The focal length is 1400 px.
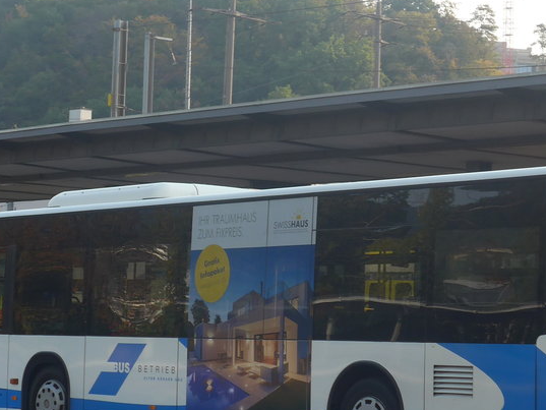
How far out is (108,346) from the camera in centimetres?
1742

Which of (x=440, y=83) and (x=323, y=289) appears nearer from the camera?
(x=323, y=289)

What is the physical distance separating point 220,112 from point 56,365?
28.4 ft

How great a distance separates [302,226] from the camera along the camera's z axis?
15.2 meters

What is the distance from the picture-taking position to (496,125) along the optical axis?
2279 centimetres

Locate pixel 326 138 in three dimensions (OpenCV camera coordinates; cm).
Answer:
(99, -121, 2568)

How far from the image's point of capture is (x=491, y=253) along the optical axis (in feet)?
43.2

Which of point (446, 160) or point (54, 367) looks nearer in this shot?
point (54, 367)

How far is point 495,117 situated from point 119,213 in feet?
24.9

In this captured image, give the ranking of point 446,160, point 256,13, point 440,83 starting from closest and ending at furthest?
point 440,83, point 446,160, point 256,13

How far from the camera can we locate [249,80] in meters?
76.9

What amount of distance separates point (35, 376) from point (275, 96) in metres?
55.7

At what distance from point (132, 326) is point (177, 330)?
83 cm

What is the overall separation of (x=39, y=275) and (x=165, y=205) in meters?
2.50

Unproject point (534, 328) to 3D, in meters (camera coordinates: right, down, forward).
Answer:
(2.38, 1.12, 12.68)

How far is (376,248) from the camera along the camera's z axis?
1434 cm

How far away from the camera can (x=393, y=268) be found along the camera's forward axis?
14120 millimetres

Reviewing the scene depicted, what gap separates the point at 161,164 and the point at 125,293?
14178 mm

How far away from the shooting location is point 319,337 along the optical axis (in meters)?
14.8

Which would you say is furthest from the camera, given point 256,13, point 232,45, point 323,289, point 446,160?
point 256,13

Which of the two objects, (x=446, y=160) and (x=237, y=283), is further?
(x=446, y=160)

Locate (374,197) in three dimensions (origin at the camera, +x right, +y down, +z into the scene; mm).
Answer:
(1049, -74, 14455)

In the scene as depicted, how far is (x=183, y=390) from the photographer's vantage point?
1635 centimetres
